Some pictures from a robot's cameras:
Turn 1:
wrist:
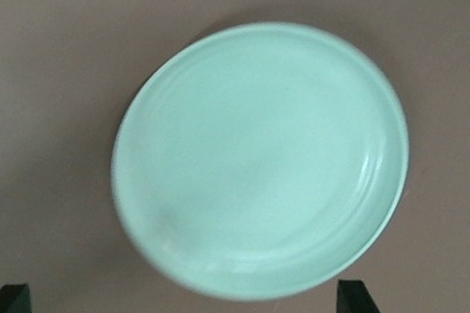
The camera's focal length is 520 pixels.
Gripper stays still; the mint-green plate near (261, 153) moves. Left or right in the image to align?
left

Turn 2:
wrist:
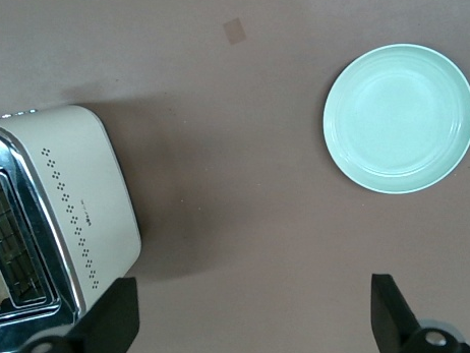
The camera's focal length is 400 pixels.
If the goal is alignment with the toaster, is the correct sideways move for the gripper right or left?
left

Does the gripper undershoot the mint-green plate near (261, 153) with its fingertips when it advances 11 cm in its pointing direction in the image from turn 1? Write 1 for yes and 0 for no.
1

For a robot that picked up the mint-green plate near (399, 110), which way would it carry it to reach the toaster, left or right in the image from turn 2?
left

